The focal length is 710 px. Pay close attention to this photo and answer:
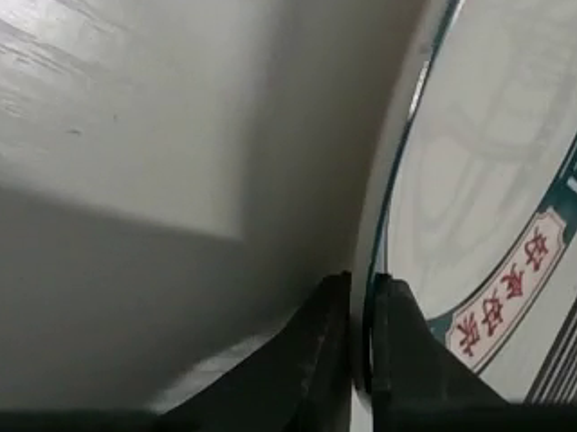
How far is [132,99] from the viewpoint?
0.283ft

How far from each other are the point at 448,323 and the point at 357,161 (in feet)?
0.30

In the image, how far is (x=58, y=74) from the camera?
0.08 m

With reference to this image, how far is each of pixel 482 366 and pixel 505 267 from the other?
3.6 centimetres

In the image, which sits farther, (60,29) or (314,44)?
(314,44)

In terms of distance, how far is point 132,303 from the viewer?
100mm

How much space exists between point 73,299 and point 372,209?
51mm

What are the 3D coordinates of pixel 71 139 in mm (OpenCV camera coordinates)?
(-24, -8, 82)

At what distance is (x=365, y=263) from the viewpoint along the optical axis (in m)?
0.12

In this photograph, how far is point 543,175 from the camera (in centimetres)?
21.6

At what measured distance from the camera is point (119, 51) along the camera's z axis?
0.08 metres

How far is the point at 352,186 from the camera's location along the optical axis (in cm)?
13.2

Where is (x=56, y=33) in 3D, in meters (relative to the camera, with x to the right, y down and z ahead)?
(-0.023, -0.019, 0.076)

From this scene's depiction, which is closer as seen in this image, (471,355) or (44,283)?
(44,283)

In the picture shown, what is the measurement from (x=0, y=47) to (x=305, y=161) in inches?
2.17

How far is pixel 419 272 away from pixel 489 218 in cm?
3.7

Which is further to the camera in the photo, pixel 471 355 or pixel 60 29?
pixel 471 355

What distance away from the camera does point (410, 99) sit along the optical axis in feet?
0.37

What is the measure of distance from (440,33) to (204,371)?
68mm

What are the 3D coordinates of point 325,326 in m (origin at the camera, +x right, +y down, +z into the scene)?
(0.006, 0.017, 0.111)

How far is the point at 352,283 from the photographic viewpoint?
0.415ft

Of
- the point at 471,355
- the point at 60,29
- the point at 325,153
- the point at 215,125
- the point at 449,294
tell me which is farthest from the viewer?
the point at 471,355

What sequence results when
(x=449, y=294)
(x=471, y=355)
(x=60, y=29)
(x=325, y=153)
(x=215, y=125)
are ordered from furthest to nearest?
(x=471, y=355) > (x=449, y=294) > (x=325, y=153) > (x=215, y=125) > (x=60, y=29)
